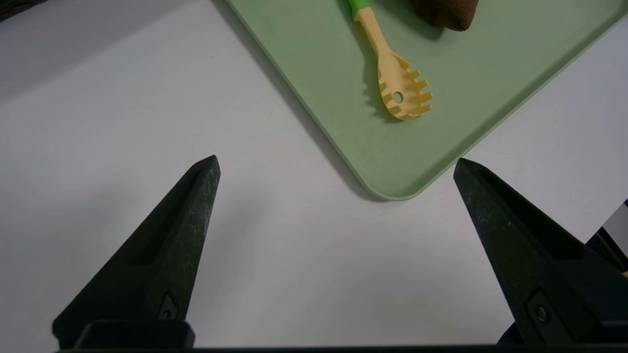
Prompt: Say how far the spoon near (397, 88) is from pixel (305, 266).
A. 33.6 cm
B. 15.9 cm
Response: B.

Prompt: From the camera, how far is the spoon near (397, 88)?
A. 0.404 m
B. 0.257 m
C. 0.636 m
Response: B.

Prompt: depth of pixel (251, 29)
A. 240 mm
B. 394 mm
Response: A.

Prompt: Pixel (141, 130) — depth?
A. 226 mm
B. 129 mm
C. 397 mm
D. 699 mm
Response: A.

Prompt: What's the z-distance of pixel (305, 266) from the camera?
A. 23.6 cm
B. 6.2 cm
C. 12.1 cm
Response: A.

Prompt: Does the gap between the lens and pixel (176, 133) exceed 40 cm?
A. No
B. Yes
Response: A.

